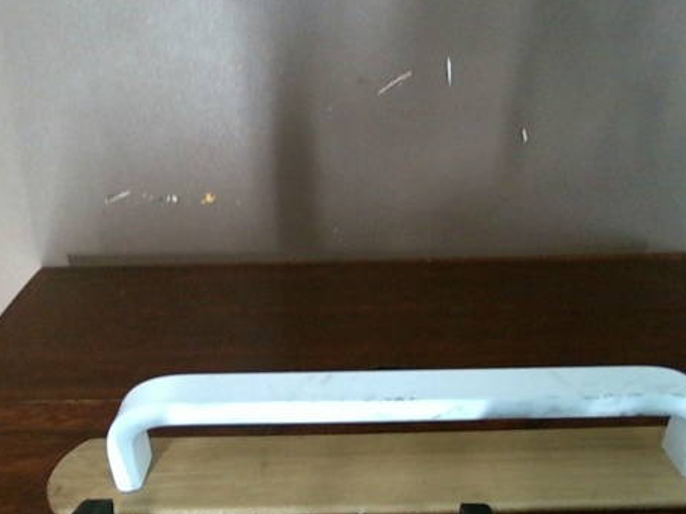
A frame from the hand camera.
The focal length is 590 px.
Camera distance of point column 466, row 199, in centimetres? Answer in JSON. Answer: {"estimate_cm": 29.0}
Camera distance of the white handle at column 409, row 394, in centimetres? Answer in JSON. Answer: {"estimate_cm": 15.5}
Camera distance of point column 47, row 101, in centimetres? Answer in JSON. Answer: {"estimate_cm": 26.0}
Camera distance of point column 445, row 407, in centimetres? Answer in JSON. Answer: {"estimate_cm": 15.3}
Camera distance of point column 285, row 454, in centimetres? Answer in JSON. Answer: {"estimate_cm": 17.6}
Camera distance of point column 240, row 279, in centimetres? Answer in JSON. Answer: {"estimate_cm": 28.3}
